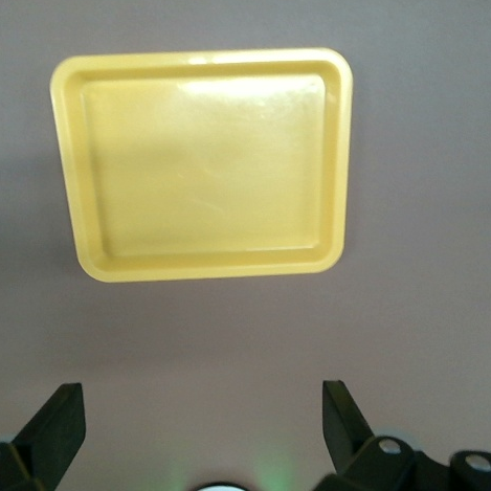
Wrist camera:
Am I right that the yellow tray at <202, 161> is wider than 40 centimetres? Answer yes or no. No
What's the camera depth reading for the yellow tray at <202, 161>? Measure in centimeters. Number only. 49.6
